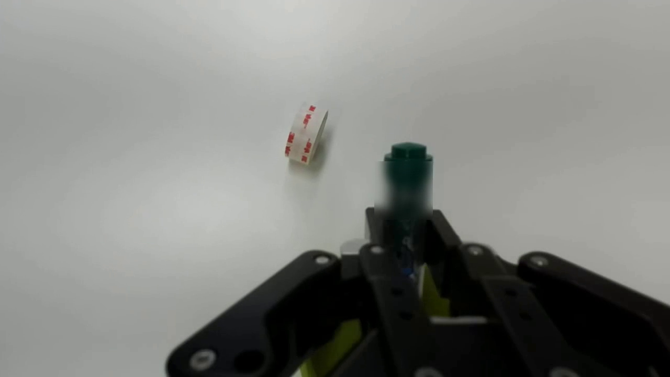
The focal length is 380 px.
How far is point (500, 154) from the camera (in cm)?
33.0
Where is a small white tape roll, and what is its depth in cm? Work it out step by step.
Pixel: (308, 126)
Edge pixels: (295, 160), (316, 103)
Apparent span = sqrt((316 - 295)**2 + (160 - 103)**2) = 61 px
Physical span ~ 4.3 cm
Depth = focal length * physical span / apparent span = 380 * 4.3 / 61 = 26.8 cm
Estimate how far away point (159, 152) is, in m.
0.286
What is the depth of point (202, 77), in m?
0.307
